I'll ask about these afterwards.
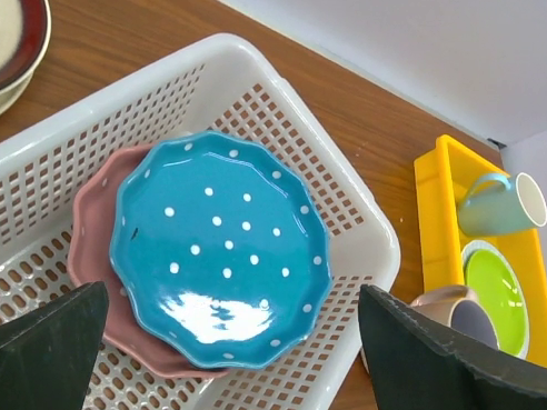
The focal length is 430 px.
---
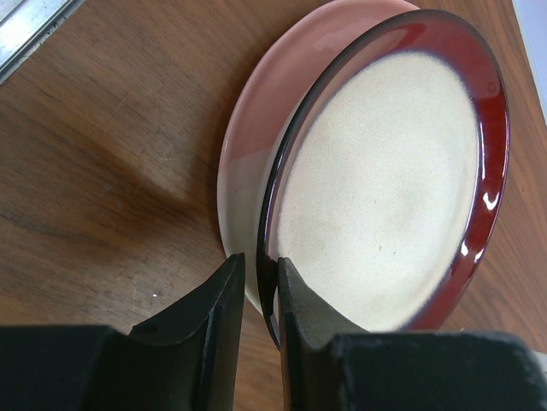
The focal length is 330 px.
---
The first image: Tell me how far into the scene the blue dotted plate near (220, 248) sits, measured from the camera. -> 36 cm
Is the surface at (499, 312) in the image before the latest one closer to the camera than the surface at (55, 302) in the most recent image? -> nope
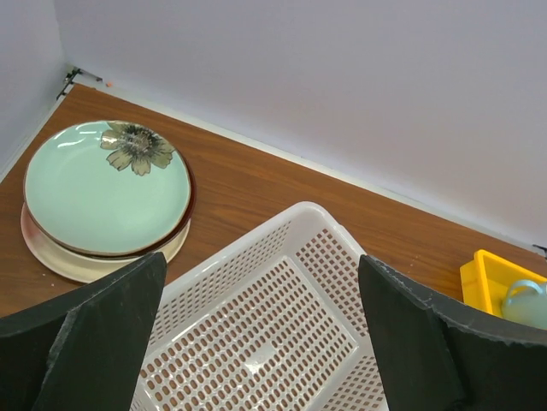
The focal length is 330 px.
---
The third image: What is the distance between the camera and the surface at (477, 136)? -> 59 cm
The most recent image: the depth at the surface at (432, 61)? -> 49 cm
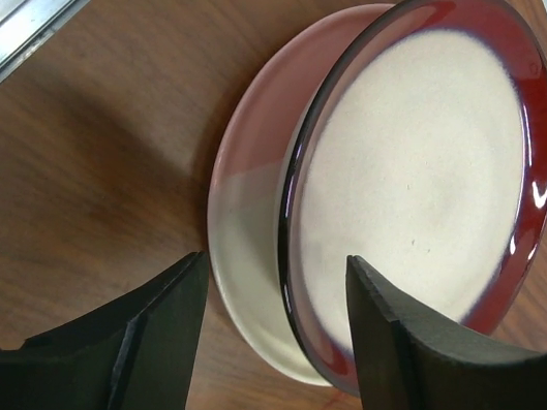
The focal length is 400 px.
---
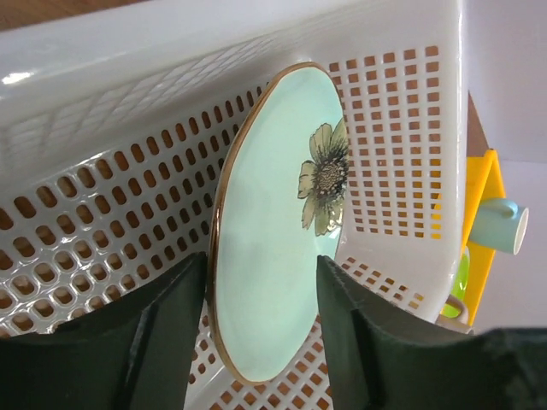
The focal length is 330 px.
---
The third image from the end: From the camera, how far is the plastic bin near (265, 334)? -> 47 cm
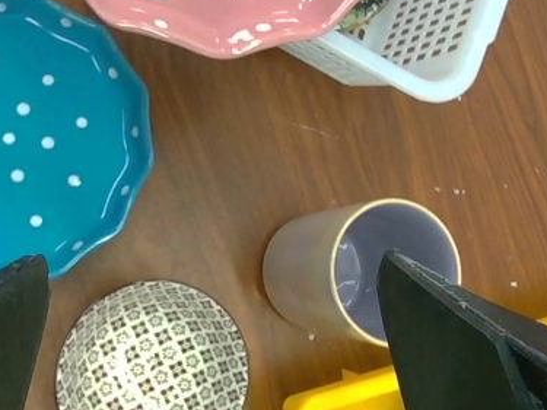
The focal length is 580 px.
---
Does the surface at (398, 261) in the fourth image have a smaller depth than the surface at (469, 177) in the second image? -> yep
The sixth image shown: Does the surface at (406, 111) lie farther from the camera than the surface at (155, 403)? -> yep
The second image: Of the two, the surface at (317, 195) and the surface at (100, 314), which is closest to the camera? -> the surface at (100, 314)
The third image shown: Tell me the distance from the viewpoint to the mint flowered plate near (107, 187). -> 45 cm
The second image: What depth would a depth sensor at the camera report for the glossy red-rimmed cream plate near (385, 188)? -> 21 cm
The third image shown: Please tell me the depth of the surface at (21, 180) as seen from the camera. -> 45 cm
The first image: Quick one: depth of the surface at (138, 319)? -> 29 cm
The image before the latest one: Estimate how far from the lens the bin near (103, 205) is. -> 17 cm
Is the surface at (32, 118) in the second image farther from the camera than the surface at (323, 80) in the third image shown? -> nope
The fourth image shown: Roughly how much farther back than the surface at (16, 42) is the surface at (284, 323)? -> 6 cm
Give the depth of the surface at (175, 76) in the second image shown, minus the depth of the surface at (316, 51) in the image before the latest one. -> -10 cm
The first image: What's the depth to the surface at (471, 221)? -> 68 cm
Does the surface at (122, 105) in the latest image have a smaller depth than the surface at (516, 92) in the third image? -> yep
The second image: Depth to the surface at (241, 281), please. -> 13 cm
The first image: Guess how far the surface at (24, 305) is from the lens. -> 30 cm
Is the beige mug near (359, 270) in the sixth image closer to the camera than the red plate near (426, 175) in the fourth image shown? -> nope
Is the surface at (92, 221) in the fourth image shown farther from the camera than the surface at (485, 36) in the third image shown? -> nope
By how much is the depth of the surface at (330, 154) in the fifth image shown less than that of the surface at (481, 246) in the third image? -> 51 cm
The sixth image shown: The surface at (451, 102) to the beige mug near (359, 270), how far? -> 18 cm
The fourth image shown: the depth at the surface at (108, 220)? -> 17 cm
